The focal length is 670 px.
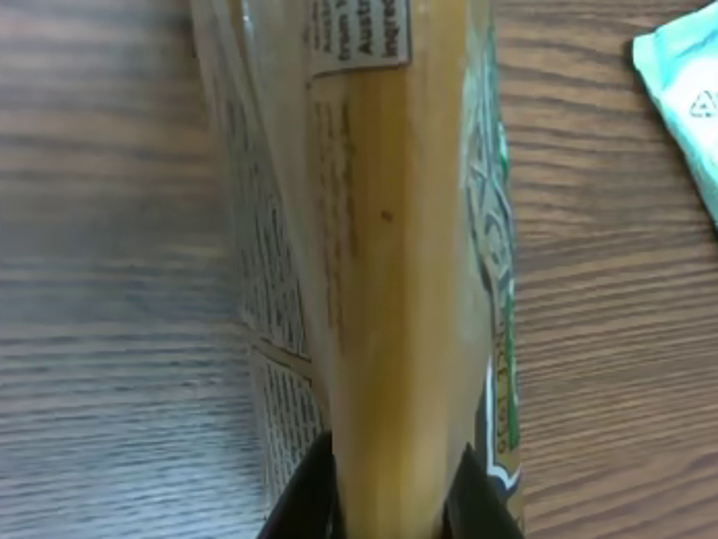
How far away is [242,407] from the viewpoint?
0.683 ft

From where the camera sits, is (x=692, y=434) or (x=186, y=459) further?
(x=692, y=434)

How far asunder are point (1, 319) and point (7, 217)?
2.7 cm

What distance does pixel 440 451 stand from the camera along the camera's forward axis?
0.225 ft

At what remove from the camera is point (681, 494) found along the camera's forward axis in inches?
10.58

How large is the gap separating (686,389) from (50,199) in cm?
23.3

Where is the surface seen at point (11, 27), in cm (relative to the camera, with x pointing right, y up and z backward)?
(-8.7, 6.1, -16.8)

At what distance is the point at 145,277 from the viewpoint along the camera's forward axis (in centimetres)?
19.1

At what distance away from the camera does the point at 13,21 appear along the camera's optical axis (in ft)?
0.55

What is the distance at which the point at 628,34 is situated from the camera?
217 millimetres

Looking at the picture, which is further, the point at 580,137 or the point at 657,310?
the point at 657,310

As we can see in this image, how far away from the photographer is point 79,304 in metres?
0.19

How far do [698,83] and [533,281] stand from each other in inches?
3.45

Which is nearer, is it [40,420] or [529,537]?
[40,420]

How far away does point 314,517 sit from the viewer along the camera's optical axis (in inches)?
2.79

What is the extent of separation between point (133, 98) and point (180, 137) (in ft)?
0.05

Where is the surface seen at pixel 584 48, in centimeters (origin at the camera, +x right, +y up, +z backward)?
(7.5, 7.3, -21.3)

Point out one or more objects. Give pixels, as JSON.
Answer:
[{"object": "long orange snack packet", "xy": [382, 170]}]
